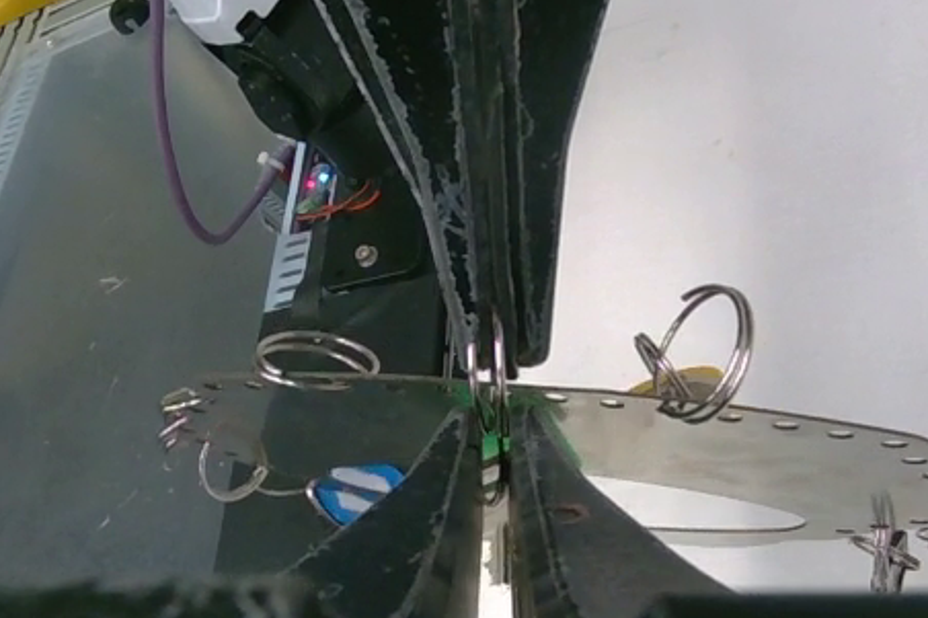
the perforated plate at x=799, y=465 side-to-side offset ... right by 0.053 m
